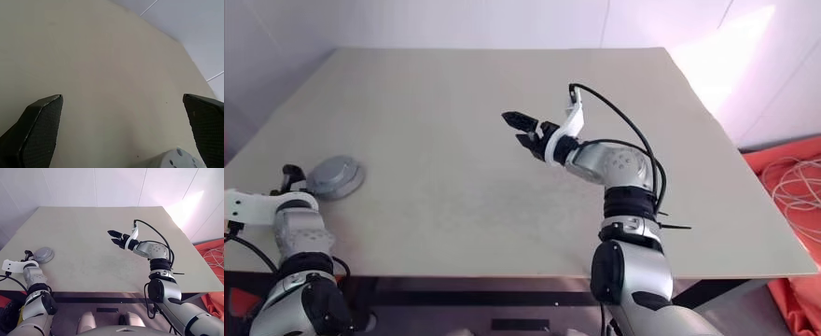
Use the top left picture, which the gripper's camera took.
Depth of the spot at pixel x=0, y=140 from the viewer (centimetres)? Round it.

6 cm

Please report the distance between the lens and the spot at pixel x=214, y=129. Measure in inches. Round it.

3 in

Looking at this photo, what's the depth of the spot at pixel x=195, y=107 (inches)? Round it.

4 in

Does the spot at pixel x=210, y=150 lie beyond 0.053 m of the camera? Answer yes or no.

Yes

